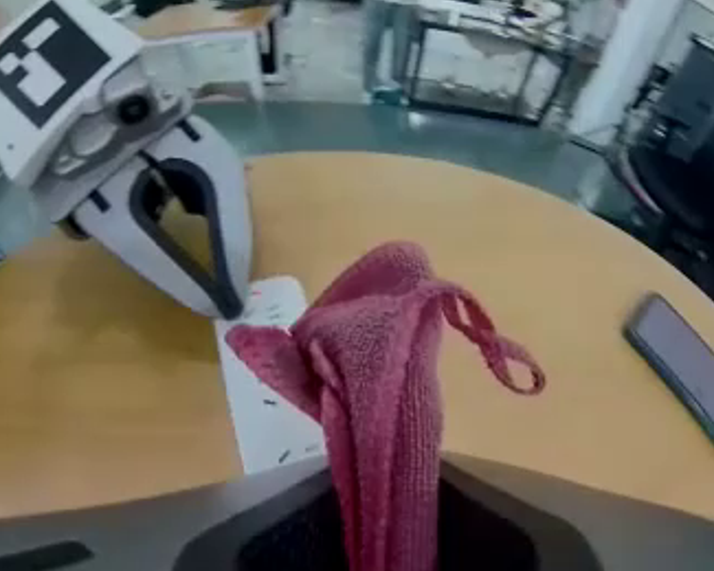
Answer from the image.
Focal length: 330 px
Looking through the camera, the surface at (277, 457) is about 0.17 metres away.
The distance from the surface at (207, 73) to the surface at (378, 207) is 2.74 metres.
The difference in camera distance, the surface at (677, 126) minus the surface at (88, 359), is 0.85 metres.
The distance between the lens and the surface at (574, 60) is 1.70 metres.
The segment joining the surface at (574, 60) and the surface at (677, 126) has a length of 1.01 metres.
